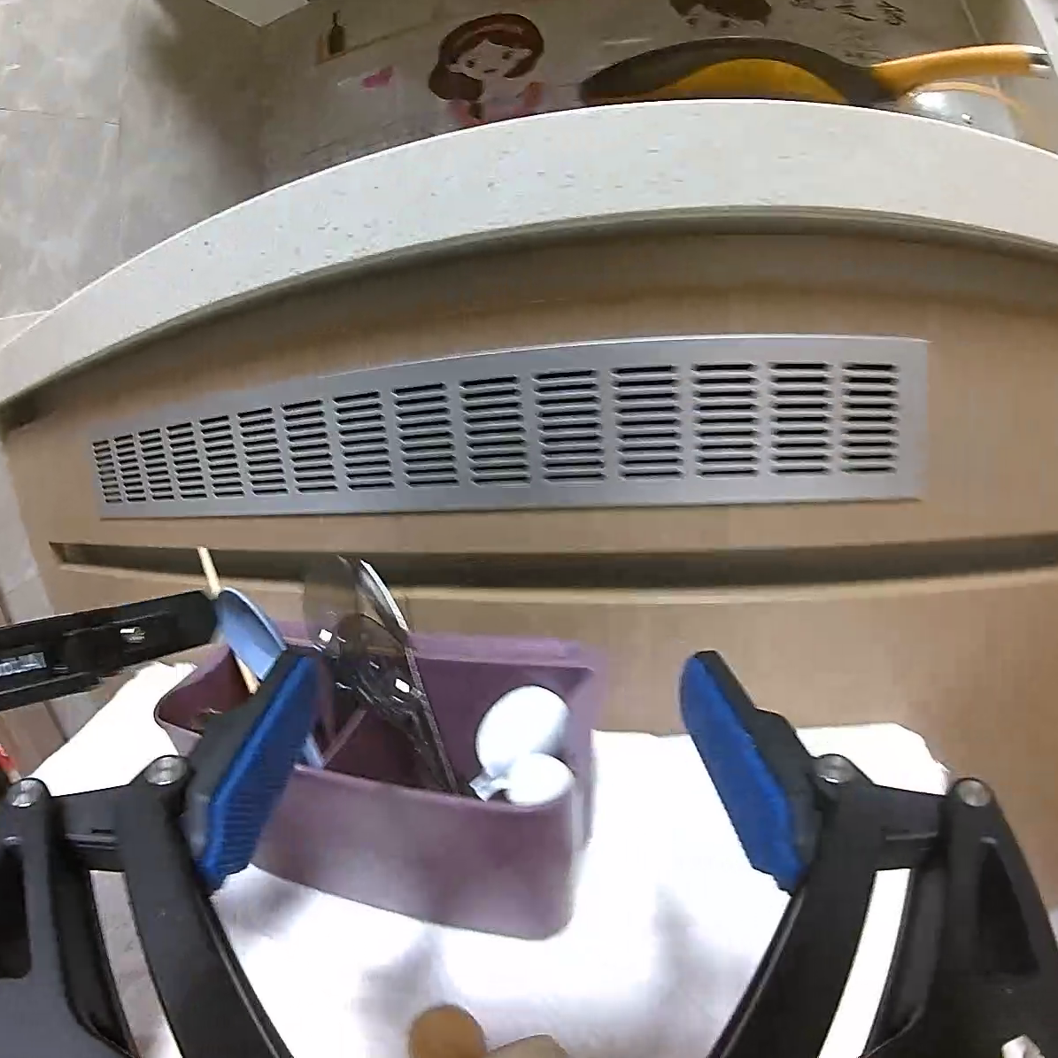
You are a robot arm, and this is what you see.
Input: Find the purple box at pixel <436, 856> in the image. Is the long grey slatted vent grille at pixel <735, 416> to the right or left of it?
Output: Right
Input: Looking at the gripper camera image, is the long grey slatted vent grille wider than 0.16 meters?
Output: No
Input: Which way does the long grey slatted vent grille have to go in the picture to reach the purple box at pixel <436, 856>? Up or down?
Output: Down
